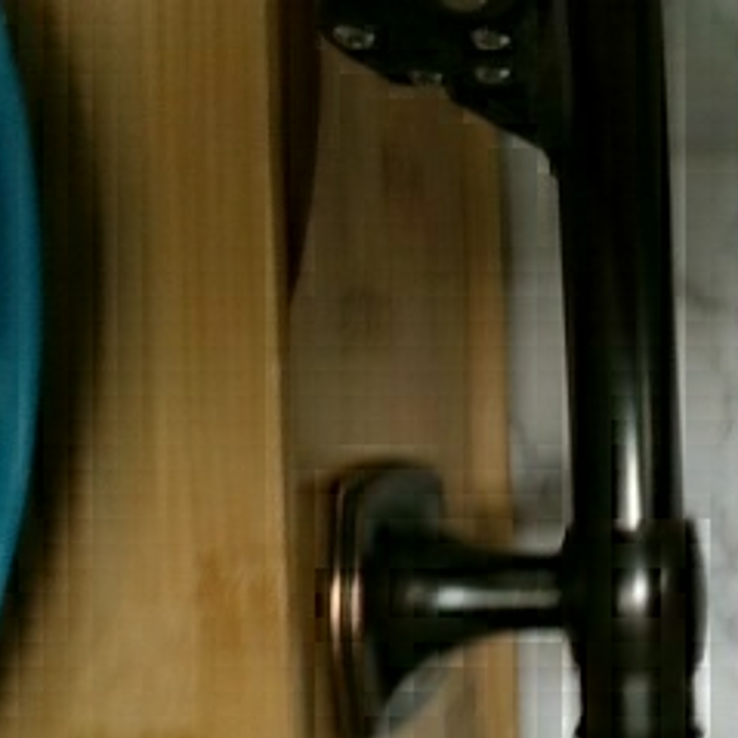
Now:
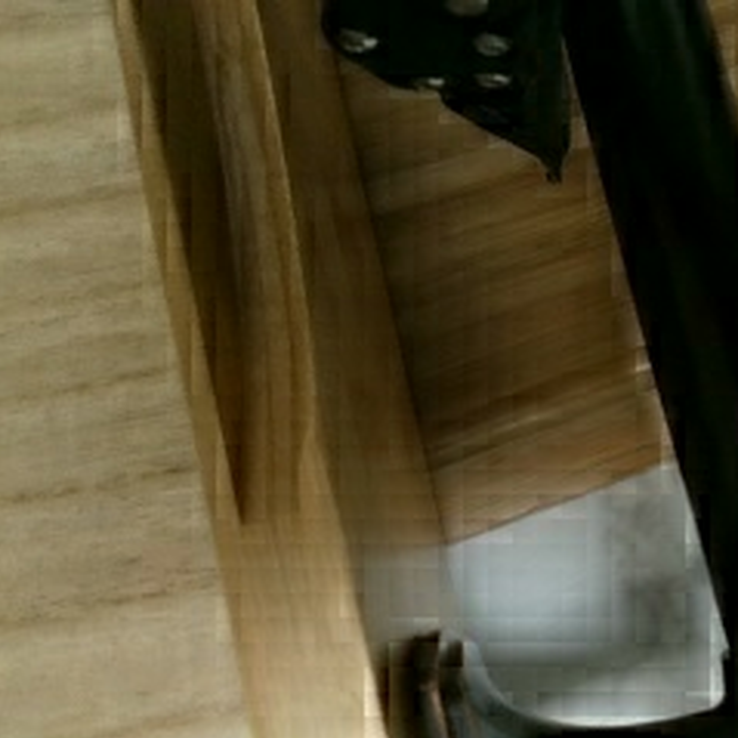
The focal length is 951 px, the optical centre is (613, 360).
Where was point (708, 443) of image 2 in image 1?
moved
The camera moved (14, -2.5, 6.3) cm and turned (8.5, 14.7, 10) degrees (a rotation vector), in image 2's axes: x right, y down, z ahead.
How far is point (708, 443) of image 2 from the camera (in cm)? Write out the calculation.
Same point in image 1: it moved, so can't triangulate
Estimated depth ≈ 13.7 cm
